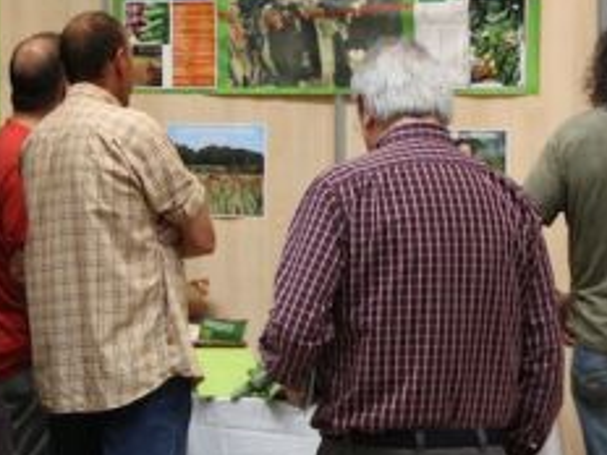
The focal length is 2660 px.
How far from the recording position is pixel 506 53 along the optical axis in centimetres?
706

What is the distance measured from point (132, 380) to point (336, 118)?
1809mm

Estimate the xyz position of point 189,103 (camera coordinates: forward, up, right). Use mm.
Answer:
(7758, 362, -331)

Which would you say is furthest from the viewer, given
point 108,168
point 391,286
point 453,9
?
point 453,9

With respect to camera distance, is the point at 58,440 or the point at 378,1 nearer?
the point at 58,440

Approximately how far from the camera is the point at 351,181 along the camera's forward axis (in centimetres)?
453

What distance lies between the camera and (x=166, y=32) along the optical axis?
25.4 feet

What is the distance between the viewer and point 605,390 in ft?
20.8

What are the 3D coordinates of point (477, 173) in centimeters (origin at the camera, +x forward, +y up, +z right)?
(462, 9, 30)

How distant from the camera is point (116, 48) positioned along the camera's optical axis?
6.10 meters

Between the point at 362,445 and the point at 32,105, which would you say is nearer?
the point at 362,445

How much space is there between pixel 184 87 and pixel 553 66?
126 centimetres

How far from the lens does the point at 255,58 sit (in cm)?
756

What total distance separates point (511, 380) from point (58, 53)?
2.05 m

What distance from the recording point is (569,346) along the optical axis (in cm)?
677

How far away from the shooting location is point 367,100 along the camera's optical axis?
4.68 meters

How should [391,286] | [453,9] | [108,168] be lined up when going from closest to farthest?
[391,286] → [108,168] → [453,9]

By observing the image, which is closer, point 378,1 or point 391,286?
point 391,286

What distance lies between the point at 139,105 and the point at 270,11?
1.82 ft

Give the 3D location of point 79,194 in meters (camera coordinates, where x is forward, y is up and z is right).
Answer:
(5.88, 0.07, -0.49)

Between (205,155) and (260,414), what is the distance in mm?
1287

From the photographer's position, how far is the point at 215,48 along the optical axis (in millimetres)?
7645

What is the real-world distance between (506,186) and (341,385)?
1.51 ft
